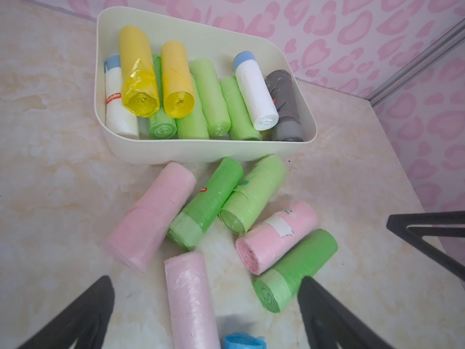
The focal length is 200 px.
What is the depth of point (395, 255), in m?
0.392
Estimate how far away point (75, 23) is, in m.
0.385
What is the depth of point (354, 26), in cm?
47.0
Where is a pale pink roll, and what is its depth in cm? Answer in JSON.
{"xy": [192, 304], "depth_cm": 21.1}
